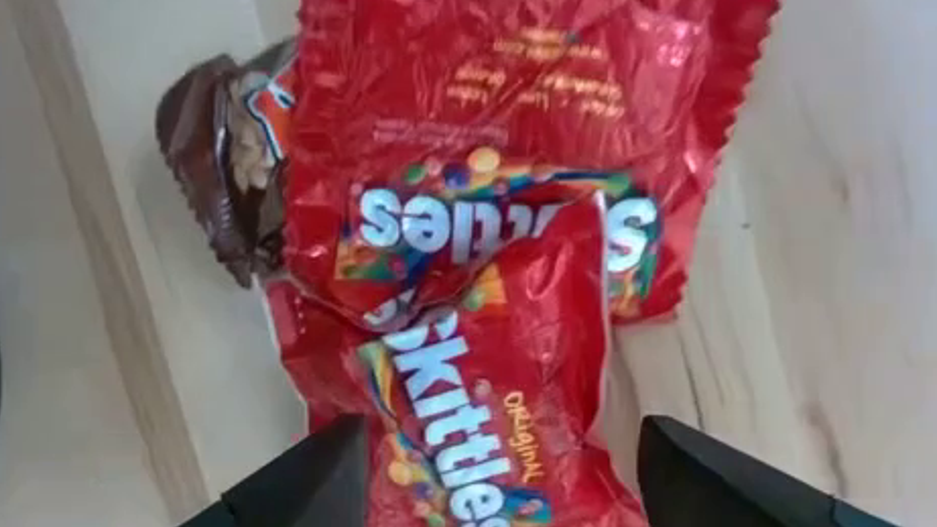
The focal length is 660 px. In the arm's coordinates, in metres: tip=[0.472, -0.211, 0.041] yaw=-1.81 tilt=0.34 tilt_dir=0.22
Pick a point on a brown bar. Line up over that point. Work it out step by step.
Brown bar: pixel (218, 151)
Going straight down, the gripper lands at: (527, 434)
Error right in the image ≈ -0.060 m
Error up in the image ≈ 0.054 m
Image right, in the arm's axes = (cos(yaw), sin(yaw)) = (cos(-1.81), sin(-1.81)) = (-0.237, -0.972)
Image up, in the arm's axes = (-sin(yaw), cos(yaw)) = (0.972, -0.237)
Move = error right × image right + error up × image up = -0.060 × (-0.237, -0.972) + 0.054 × (0.972, -0.237) = (0.067, 0.046) m
Goal = tip + move = (0.472, -0.211) + (0.067, 0.046) = (0.539, -0.165) m
Distance to move = √(0.067² + 0.046²) = 0.081 m
Lined up before moving (within 0.02 m)? 0.081 ≥ 0.02, so no
